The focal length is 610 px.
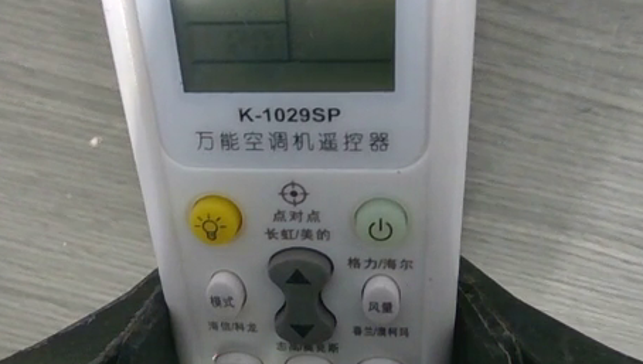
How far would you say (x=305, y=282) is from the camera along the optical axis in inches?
3.80

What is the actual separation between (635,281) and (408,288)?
0.080 metres

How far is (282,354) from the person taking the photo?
0.106m

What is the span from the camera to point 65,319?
17.6cm

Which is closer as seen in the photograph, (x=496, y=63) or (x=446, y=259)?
(x=446, y=259)

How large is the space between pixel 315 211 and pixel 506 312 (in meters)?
0.036

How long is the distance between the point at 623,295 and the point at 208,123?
0.380ft

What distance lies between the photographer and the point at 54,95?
138 millimetres

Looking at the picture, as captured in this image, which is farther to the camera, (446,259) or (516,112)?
(516,112)

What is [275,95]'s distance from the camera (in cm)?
8.5

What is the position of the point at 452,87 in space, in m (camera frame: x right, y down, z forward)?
(0.018, -0.013, 0.083)

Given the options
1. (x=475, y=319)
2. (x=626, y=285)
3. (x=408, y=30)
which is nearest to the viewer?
(x=408, y=30)

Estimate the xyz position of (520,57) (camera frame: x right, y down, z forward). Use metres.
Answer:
(0.040, -0.025, 0.121)

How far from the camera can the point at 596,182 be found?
5.27 inches

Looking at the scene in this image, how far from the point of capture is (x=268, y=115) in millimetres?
86

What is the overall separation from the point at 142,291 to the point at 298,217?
0.038m

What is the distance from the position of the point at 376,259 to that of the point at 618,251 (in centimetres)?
7.8

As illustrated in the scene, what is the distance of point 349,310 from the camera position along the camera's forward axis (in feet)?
0.329

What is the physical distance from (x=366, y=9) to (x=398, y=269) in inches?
1.59

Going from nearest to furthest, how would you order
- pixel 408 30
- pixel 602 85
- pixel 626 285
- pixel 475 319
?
1. pixel 408 30
2. pixel 475 319
3. pixel 602 85
4. pixel 626 285

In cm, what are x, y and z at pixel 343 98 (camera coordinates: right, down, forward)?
(0.3, -1.1, 8.4)

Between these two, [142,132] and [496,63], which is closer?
[142,132]

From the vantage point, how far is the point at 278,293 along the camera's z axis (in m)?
0.100
